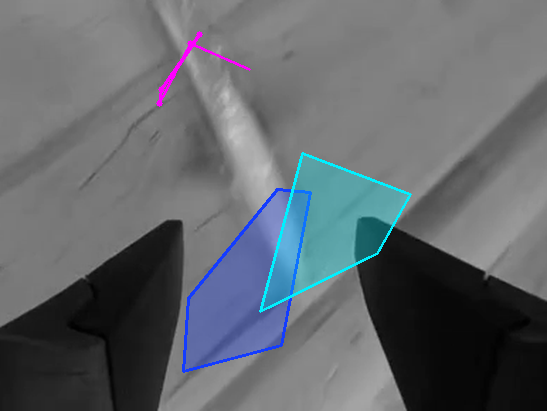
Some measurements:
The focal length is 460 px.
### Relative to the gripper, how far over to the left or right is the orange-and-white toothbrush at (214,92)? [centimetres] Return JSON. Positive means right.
{"right_cm": -1.7}

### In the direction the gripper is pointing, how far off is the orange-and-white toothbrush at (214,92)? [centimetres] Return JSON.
{"answer_cm": 4.9}

